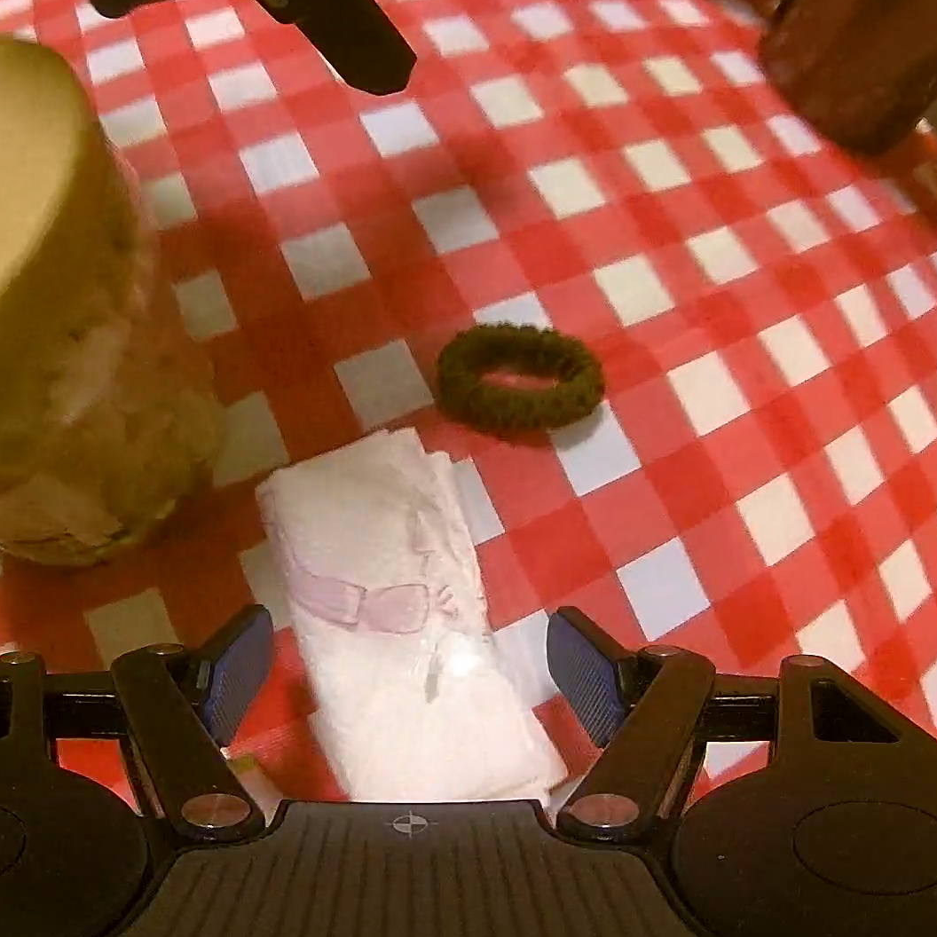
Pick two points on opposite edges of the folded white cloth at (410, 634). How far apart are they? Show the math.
Physical span ≈ 5.2 cm
Opposite edges: (307, 674), (486, 606)
Span in pixels = √((486 − 307)² + (674 − 606)²) = 191 px
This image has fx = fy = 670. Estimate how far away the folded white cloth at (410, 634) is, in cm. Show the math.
Distance = focal length × physical span / span in pixels = 670 × 5.2 / 191 = 18.2 cm
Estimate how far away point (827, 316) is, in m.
0.248
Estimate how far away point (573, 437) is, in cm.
21.8
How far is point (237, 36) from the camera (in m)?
0.267
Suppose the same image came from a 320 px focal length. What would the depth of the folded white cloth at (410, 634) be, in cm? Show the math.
Distance = focal length × physical span / span in pixels = 320 × 5.2 / 191 = 8.7 cm
